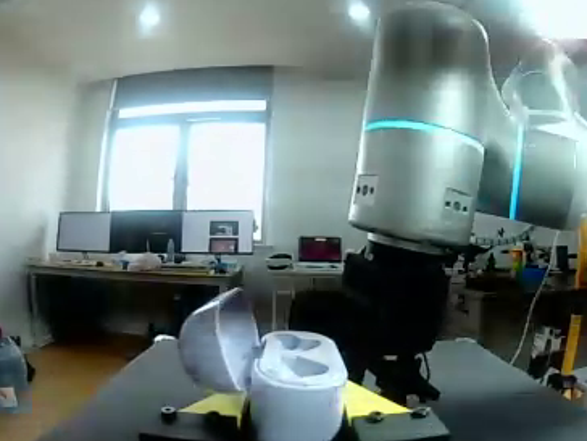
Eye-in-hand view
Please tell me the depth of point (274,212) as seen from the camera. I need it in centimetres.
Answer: 284.7 centimetres.
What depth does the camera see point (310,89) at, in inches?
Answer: 114.9 inches.
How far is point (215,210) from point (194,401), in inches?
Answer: 89.6 inches.
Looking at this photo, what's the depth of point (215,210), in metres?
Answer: 2.592 metres.
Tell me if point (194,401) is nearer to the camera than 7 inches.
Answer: No.
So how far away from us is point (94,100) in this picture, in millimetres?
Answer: 2836 millimetres.
